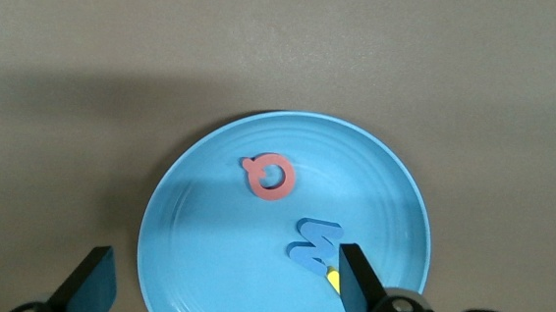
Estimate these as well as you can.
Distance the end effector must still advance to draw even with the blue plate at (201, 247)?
95 millimetres
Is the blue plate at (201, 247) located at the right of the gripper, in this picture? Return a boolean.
false
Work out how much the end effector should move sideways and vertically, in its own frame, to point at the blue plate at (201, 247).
left: 23 millimetres, down: 46 millimetres
